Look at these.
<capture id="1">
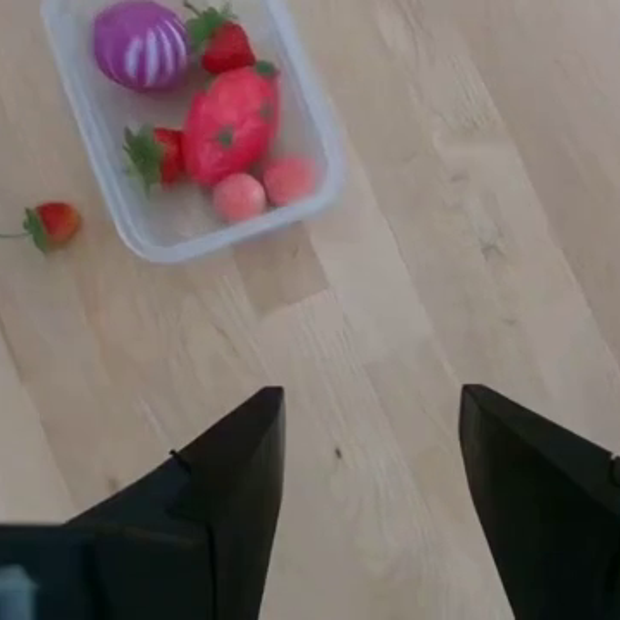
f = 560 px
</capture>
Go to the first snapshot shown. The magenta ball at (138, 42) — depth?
29.5cm
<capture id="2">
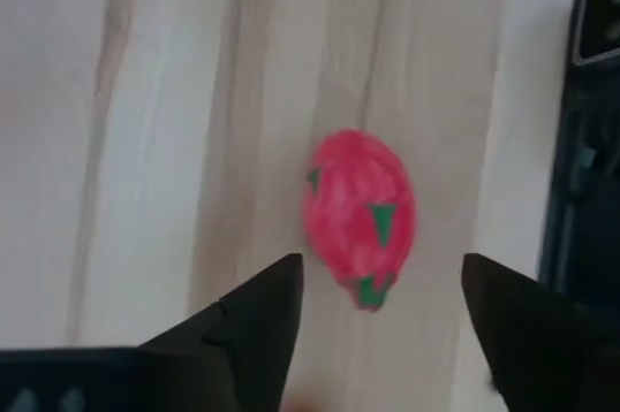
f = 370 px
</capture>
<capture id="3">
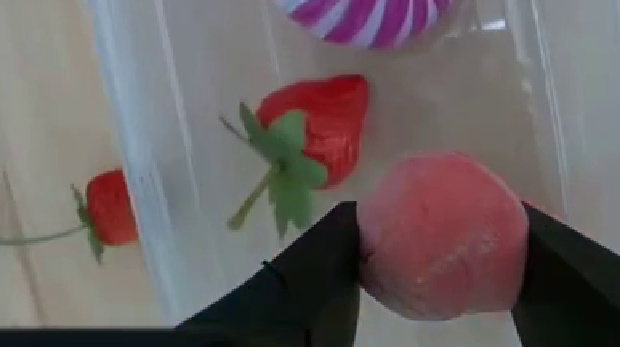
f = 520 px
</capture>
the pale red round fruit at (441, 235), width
2.9cm
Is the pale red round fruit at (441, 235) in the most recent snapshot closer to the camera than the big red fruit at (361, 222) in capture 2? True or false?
true
